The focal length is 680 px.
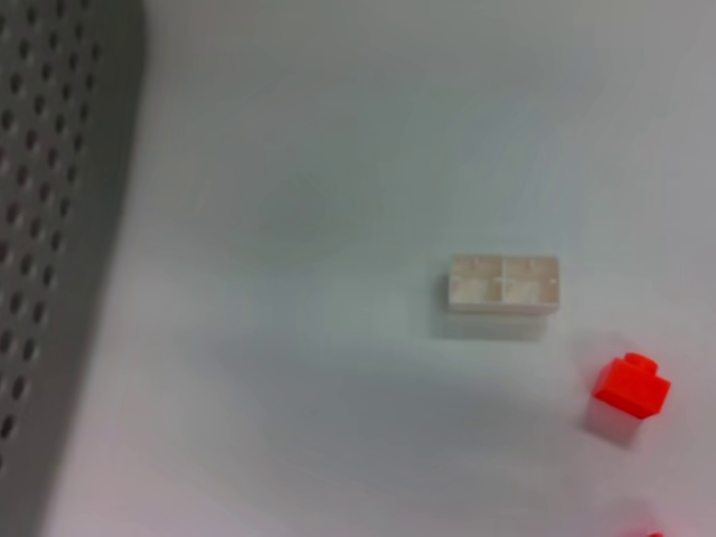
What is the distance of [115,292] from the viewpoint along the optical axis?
22.3 cm

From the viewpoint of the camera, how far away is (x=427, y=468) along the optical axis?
0.645 ft

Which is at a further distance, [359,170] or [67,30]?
[359,170]

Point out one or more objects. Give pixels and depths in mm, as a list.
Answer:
- perforated bin wall (56, 224): 186 mm

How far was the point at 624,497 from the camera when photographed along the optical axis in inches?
7.40

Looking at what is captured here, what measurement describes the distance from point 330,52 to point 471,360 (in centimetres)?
11.7

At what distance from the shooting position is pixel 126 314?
0.220m

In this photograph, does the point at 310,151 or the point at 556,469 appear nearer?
the point at 556,469

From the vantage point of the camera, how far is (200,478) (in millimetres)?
204

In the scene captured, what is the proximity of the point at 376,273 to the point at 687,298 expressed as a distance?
91mm

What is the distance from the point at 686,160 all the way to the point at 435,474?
12.2cm

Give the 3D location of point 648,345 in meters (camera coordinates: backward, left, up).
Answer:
(-0.198, -0.086, -0.021)

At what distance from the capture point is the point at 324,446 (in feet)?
0.662

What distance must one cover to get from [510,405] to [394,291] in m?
0.048

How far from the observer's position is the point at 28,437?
18.3 cm

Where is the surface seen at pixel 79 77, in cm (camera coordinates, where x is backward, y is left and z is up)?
(-19.6, 7.7, 5.6)

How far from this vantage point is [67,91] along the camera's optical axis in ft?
0.623
